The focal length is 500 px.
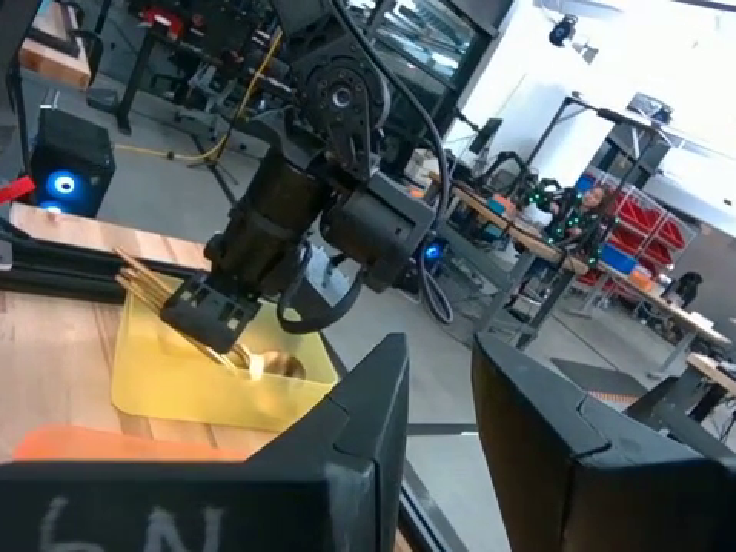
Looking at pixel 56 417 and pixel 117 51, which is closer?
pixel 56 417

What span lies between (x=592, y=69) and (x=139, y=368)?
5.55m

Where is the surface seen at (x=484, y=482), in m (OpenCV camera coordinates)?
(0.504, 0.884, 2.114)

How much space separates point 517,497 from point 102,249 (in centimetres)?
63.6

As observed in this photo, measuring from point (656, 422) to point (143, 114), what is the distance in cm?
443.1

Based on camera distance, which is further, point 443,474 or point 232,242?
point 443,474

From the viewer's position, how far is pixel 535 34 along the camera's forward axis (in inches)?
195.77

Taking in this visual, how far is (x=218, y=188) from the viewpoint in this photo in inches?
148.84

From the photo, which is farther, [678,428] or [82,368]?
[678,428]

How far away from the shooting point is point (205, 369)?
420 millimetres

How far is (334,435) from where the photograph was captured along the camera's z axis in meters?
0.06

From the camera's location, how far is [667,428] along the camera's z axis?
2417 millimetres

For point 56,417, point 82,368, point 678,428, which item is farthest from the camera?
point 678,428

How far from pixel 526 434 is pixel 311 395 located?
1.369ft

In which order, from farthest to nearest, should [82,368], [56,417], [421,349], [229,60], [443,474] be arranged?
[229,60] → [421,349] → [443,474] → [82,368] → [56,417]

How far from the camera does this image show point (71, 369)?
1.418 feet

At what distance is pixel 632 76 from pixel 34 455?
5.70 meters

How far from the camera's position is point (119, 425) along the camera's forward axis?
405mm

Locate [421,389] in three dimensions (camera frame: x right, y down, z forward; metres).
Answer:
(0.281, 0.584, 2.563)

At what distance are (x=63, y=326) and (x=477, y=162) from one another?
164.25 inches

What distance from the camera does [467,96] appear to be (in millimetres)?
5282

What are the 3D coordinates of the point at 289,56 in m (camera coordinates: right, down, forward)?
(-0.052, -0.149, 0.342)

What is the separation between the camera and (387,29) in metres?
4.99
